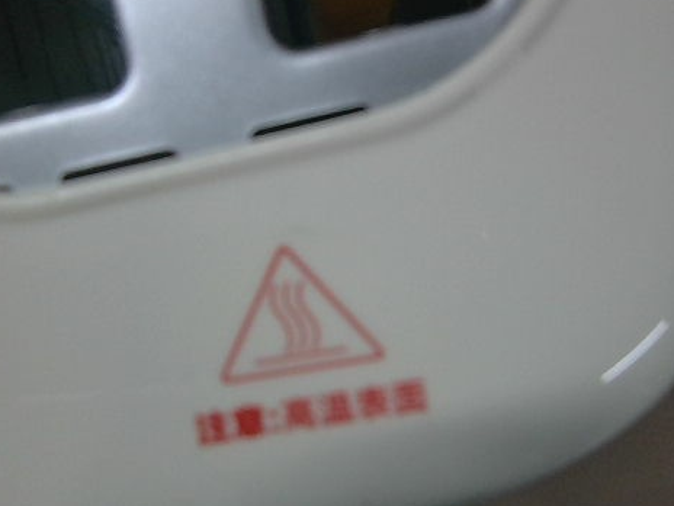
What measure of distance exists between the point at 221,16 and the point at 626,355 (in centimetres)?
5.9

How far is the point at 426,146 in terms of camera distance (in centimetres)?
7.2

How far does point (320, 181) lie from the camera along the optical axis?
73mm

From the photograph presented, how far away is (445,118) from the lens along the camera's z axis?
0.236ft

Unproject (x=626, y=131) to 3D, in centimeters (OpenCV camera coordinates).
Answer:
(3.1, -1.3, 7.1)

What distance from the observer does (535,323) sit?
7.3 cm

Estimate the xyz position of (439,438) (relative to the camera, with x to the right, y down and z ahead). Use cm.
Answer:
(1.1, 2.1, 7.4)

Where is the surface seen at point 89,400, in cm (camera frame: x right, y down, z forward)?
(-2.7, 1.6, 7.6)

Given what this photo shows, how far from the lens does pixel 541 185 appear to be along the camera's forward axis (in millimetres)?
72

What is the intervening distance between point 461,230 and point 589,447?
3.1cm

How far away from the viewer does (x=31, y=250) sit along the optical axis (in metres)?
0.075

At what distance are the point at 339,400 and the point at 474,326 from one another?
0.056 feet

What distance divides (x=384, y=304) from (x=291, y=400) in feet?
0.048

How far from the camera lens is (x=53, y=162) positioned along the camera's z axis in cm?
7.8

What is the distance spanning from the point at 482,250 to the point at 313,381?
0.92 inches

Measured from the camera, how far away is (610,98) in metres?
0.071

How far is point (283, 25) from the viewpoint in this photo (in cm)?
7.9
